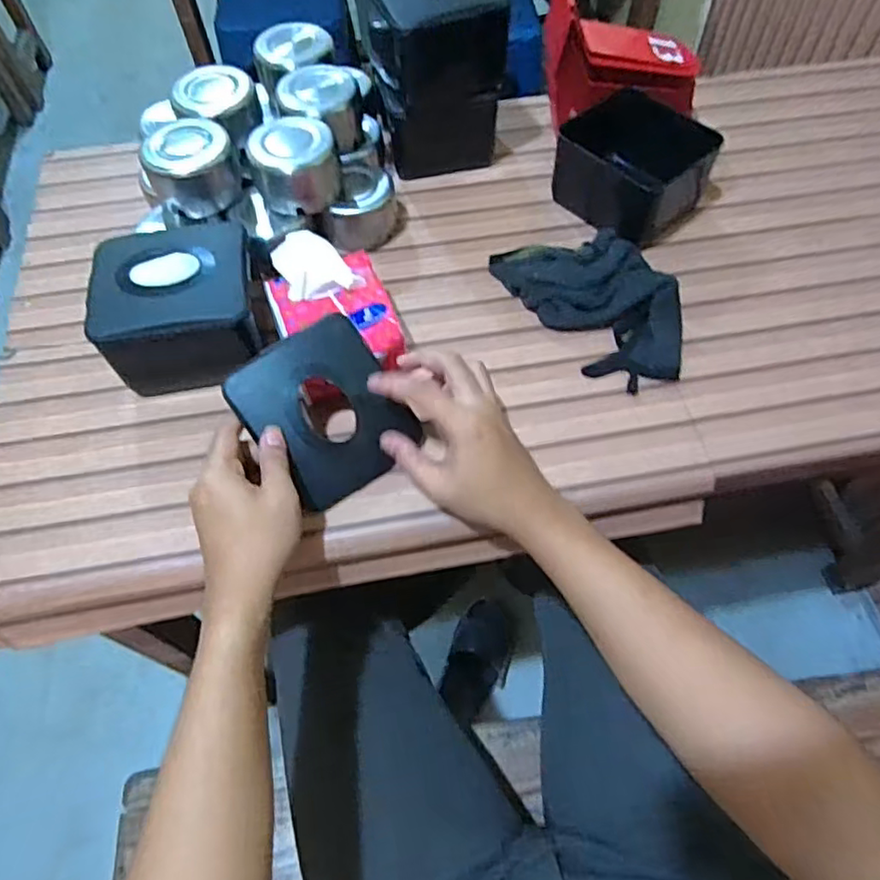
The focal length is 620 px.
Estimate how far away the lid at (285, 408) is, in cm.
49.6
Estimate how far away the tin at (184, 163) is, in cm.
58.0
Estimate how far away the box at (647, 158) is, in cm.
63.7
